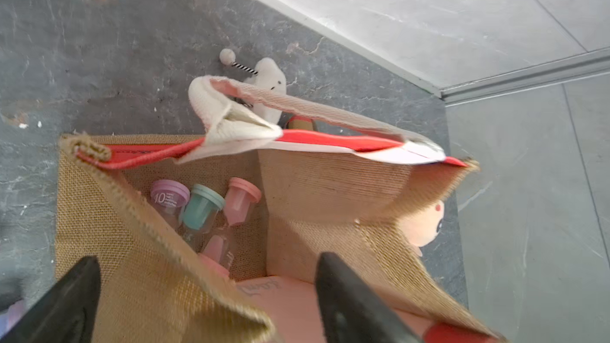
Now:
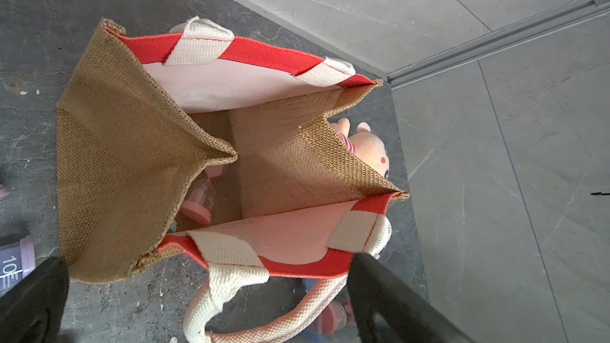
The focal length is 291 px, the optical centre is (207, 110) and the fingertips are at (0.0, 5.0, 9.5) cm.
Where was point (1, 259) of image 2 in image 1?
out of view
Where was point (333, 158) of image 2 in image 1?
[402, 275]
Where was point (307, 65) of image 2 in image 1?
[376, 146]
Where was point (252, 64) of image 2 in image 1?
[300, 142]
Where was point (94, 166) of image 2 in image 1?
[95, 225]
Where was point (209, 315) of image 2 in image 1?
out of view
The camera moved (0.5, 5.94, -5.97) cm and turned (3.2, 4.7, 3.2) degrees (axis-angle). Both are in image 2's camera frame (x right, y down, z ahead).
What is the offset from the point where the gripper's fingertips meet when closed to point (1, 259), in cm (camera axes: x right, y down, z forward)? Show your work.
Same point in image 1: out of view, so can't triangulate
Estimated depth ≈ 25.5 cm
Right of the camera ≈ -18.2 cm
Down from the camera ≈ 12.3 cm
From the fingertips = (right, down, depth) - fingertips = (-18.2, 12.3, 25.5) - (0.0, 5.0, 9.5) = (-18.2, 7.3, 16.0) cm
Is that point where the fingertips would close? no
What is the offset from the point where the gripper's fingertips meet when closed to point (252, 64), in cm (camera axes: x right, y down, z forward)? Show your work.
Same point in image 1: (300, 142)
Lens distortion: small
Corrected for the turn = (300, 142) rotated by (-3.2, -4.7, -3.2) degrees = (277, 153)
Shift in y = 153 - 64 = 89 px
Pixels from centre = 153 - 110 = 43 px
Depth = (focal length × move down - pixels from centre × move ahead) / shift = (291 × 5.94 - 43 × (-5.97)) / 89 = (1728.54 - (-256.71)) / 89 = 1985.25 / 89 = 22.3 cm
Right of the camera ≈ 3.4 cm
Down from the camera ≈ -3.4 cm
From the fingertips = (right, down, depth) - fingertips = (3.4, -3.4, 22.3) - (0.0, 5.0, 9.5) = (3.4, -8.4, 12.8) cm
Is that point where the fingertips would close? no
